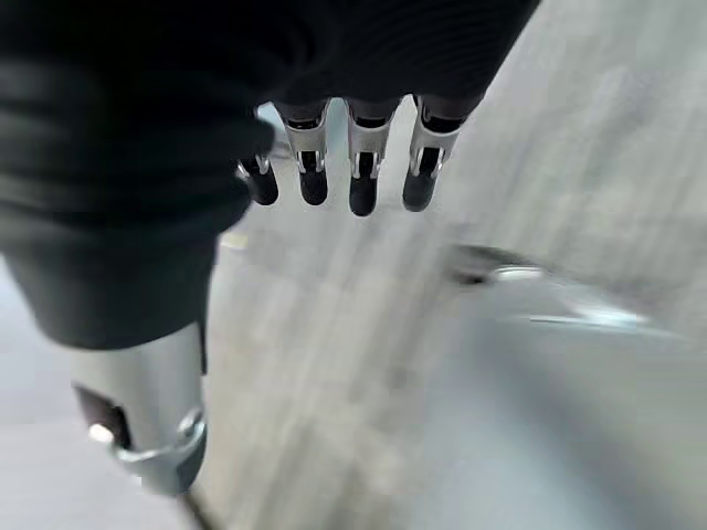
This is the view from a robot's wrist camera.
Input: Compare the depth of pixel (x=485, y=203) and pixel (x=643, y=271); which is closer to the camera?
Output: pixel (x=643, y=271)
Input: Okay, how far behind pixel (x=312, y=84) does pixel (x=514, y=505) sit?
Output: ~9.1 cm
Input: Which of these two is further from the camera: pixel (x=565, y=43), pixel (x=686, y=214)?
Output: pixel (x=565, y=43)
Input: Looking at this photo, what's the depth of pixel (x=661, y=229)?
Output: ~49.9 cm
